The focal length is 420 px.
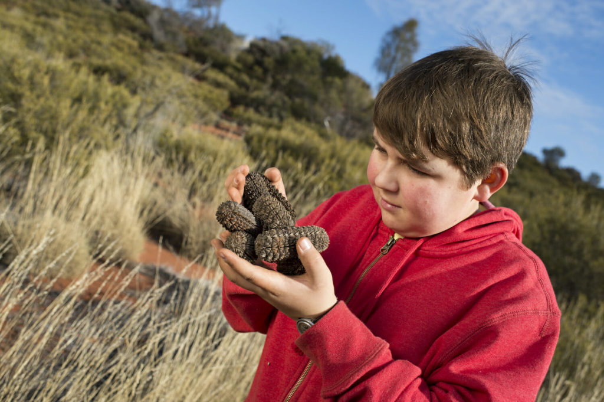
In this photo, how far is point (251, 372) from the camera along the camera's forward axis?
9.46 feet

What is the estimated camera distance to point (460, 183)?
126 centimetres

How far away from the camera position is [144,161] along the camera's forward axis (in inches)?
260

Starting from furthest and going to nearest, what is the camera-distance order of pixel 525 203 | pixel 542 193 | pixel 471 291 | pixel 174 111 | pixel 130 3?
pixel 130 3
pixel 542 193
pixel 525 203
pixel 174 111
pixel 471 291

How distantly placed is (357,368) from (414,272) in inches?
15.5

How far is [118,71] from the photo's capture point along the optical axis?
12484 millimetres

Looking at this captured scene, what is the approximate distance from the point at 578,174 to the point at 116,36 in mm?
27763

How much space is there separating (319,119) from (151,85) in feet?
31.1

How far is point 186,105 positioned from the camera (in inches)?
471

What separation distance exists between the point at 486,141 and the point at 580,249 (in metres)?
8.08

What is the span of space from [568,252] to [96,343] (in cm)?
818

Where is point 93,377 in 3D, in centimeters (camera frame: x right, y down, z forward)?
(-118, 100, 240)

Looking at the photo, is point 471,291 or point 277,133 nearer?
point 471,291

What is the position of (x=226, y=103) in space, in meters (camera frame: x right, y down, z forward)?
(-3.25, -4.17, 18.16)

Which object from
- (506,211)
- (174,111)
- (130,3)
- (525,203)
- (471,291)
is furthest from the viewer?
(130,3)

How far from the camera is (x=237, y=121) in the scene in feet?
55.7

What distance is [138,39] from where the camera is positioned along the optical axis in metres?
23.2

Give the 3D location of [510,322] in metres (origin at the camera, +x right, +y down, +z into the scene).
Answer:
(0.53, 0.31, 1.08)

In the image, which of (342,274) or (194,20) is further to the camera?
(194,20)

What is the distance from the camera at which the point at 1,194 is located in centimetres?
480

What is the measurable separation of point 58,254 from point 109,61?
1141 centimetres

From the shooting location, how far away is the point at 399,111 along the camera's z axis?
1.24 meters

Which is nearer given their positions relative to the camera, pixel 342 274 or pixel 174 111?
pixel 342 274
